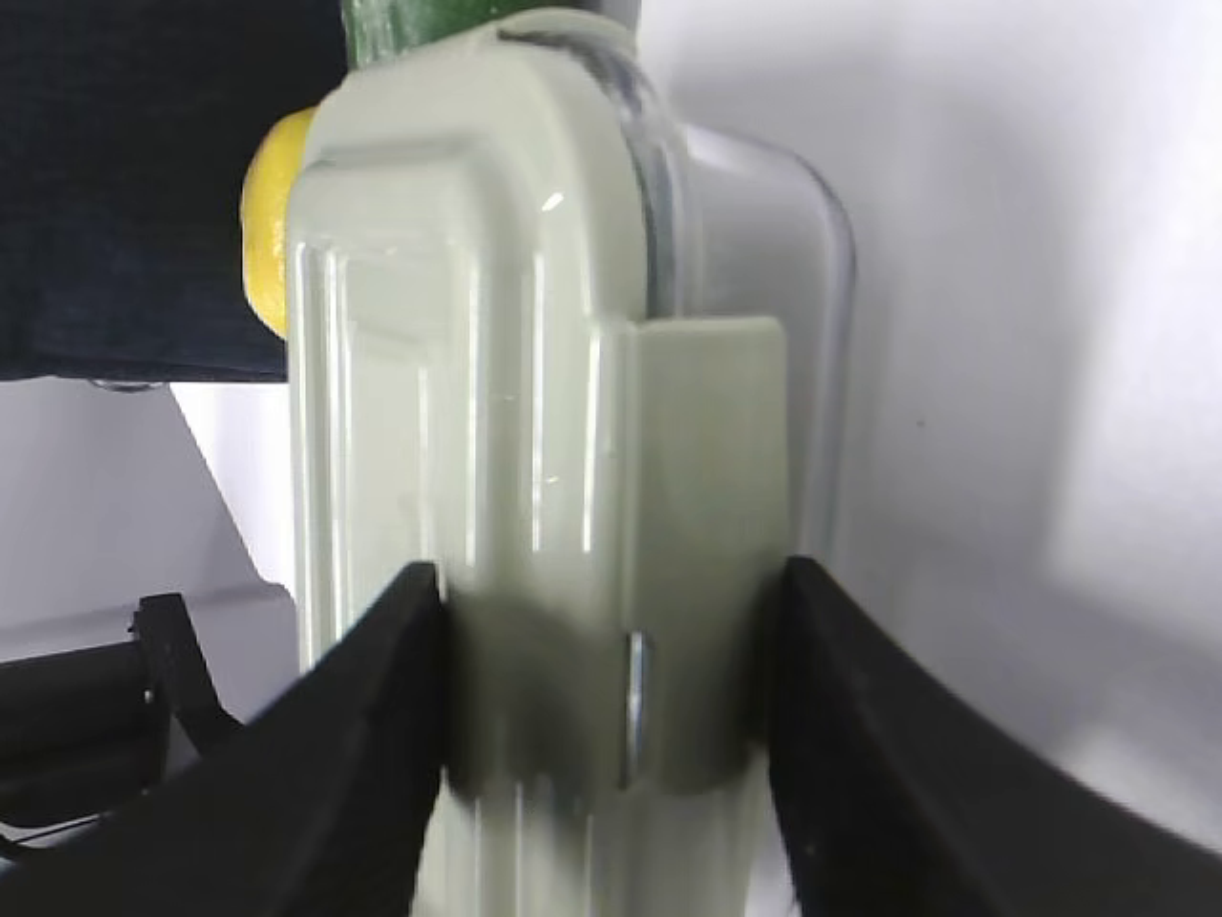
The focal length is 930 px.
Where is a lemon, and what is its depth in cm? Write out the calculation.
Position in the image: (273, 170)
Edges: (257, 315), (282, 119)
Size in pixels = sqrt((282 - 257)^2 + (315 - 119)^2) = 198 px
Actual size ≈ 5.3 cm
Distance from the camera = focal length * actual size / size in pixels = 930 * 5.3 / 198 = 24.9 cm
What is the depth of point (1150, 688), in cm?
10.6
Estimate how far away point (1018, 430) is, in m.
0.12
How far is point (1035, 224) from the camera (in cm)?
11.2
